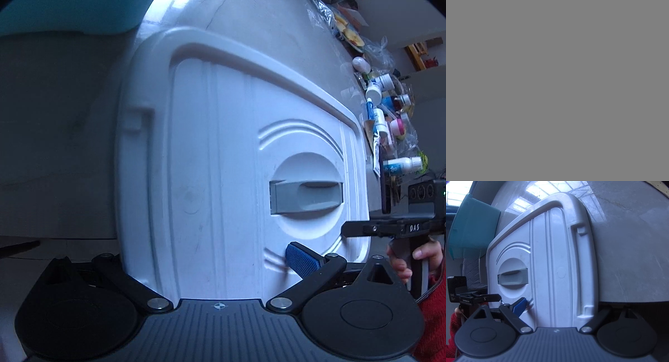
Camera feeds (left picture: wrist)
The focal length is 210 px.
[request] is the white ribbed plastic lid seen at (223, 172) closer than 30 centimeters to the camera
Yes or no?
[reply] yes
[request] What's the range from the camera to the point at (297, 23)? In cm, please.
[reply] I'd estimate 21.6 centimeters.
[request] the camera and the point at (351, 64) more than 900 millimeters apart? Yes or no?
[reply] no
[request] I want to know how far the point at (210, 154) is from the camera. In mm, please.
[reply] Looks like 126 millimeters.
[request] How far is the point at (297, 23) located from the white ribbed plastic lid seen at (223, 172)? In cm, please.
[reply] Close to 27.5 centimeters.
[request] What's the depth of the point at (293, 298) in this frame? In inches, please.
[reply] Close to 2.7 inches.
